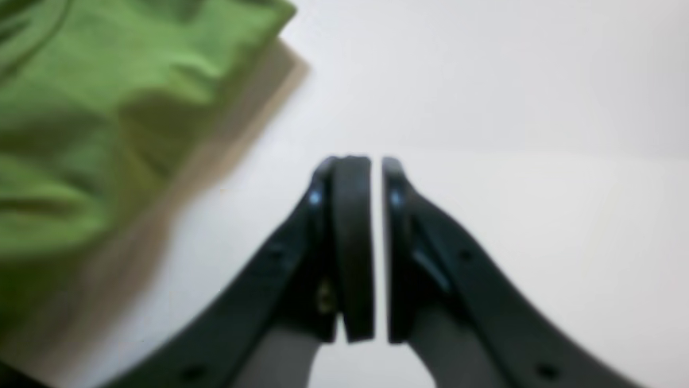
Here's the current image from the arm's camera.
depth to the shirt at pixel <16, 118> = 17.4 cm
